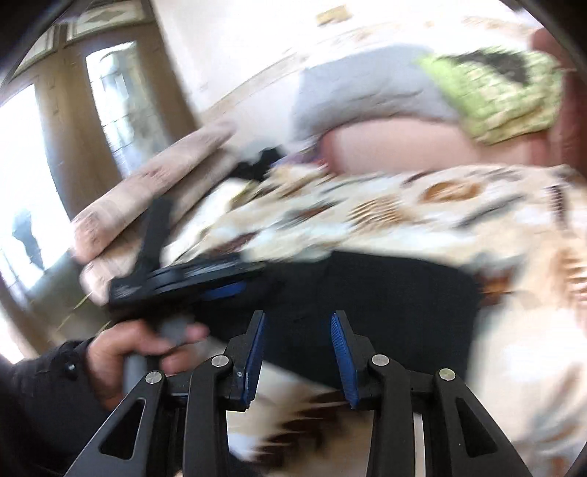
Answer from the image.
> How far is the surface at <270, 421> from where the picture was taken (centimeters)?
About 13.5 centimeters.
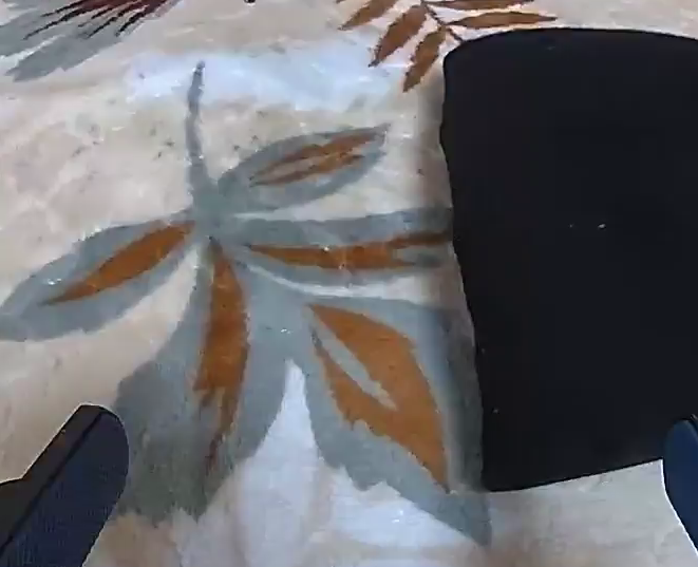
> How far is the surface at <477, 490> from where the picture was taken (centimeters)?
About 15.2 centimeters.
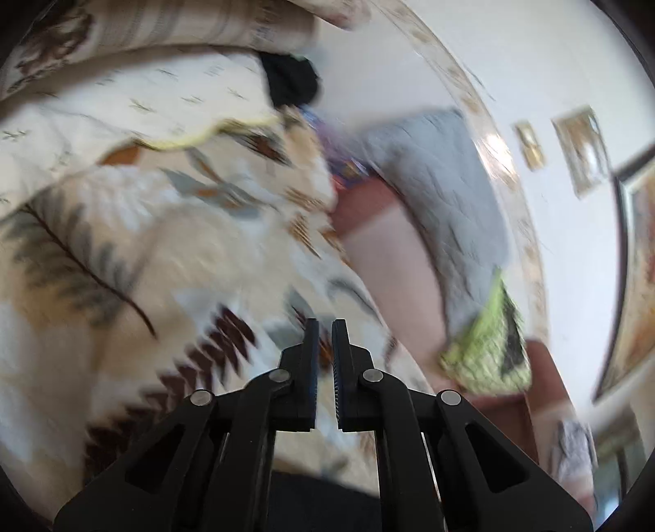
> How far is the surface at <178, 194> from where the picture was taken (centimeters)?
About 20.1 centimeters.
